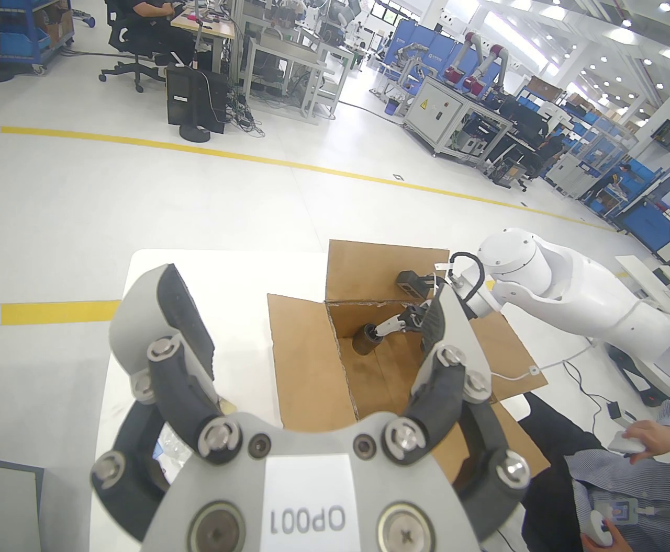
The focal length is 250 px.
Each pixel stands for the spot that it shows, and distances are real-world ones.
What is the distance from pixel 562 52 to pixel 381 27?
4778 millimetres

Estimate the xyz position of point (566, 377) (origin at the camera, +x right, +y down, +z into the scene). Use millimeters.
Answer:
(1880, 800, 1768)

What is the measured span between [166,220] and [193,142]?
3.252 feet

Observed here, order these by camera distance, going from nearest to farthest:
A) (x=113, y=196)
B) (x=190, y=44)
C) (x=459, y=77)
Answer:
(x=113, y=196), (x=190, y=44), (x=459, y=77)

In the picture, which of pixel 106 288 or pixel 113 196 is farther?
pixel 113 196

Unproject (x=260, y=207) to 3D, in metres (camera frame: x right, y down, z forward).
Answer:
(-0.427, -0.476, 1.832)

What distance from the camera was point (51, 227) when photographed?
3.873 feet

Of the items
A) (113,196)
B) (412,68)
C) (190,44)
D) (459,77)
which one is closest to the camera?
(113,196)

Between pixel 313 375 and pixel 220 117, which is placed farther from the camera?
pixel 220 117

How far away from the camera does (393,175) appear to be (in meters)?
3.025

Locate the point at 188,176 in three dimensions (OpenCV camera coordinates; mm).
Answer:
(-938, -691, 1778)

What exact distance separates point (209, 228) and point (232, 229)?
0.452 ft

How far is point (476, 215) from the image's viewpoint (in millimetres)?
3161

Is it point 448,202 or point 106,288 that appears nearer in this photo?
point 106,288

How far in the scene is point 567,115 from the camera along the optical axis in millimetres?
4373

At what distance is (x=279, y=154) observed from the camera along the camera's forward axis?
2.399 m

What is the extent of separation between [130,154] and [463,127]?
4795 millimetres

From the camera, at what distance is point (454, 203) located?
3.144m

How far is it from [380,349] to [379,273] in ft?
0.714

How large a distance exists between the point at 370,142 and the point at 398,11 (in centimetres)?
507.2

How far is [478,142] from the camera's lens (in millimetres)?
4256

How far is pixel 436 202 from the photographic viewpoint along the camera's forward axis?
296.8cm

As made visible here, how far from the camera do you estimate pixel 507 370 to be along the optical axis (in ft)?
1.576
